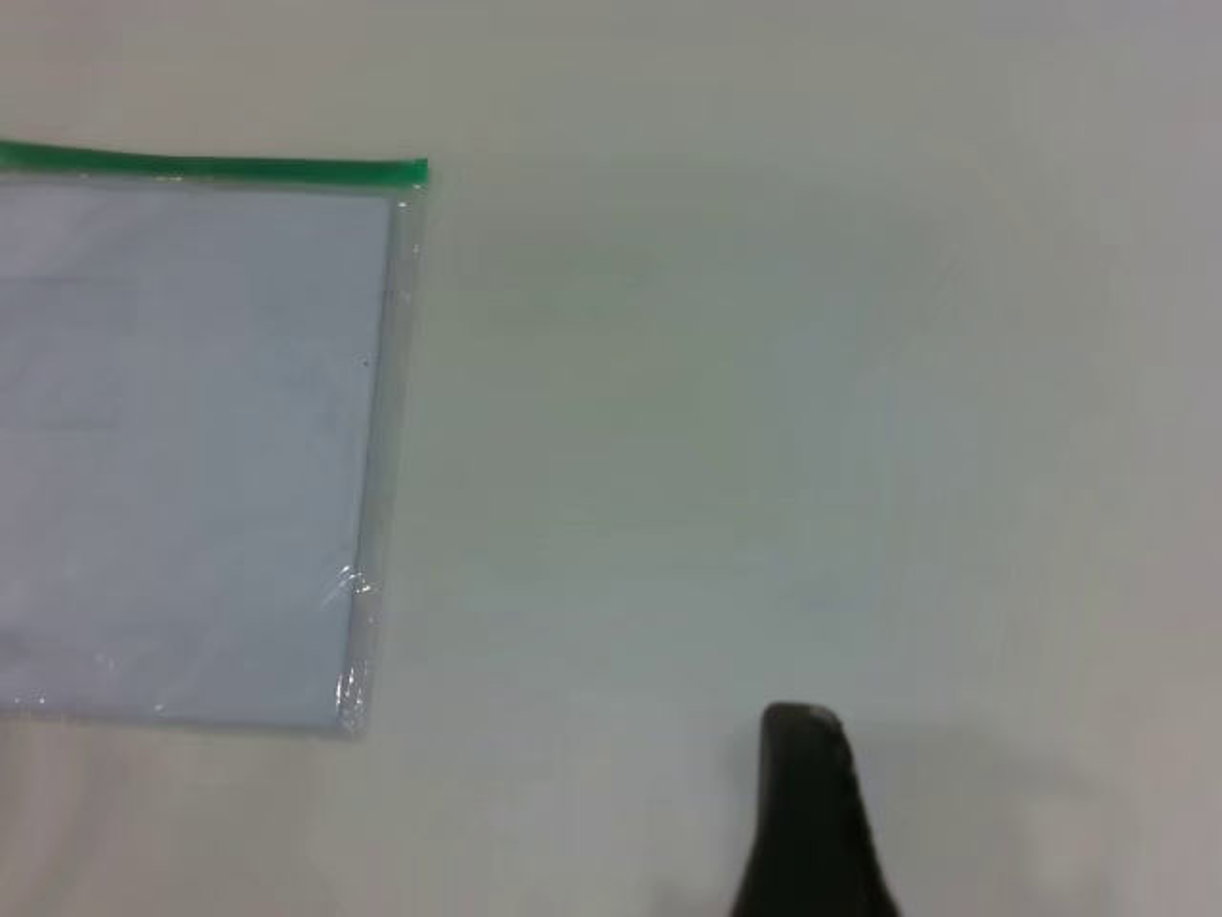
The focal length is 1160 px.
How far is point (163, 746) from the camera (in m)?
0.44
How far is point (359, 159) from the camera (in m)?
0.50
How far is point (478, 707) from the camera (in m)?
0.44
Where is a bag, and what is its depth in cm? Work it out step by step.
Location: (189, 440)
Edge pixels: (190, 724), (214, 159)
Apparent span = √((214 − 190)² + (724 − 159)²) = 566 px
Physical span ≈ 23.4 cm
Distance = focal length × physical span ÷ apparent span = 1160 × 23.4 ÷ 566 = 48.0 cm
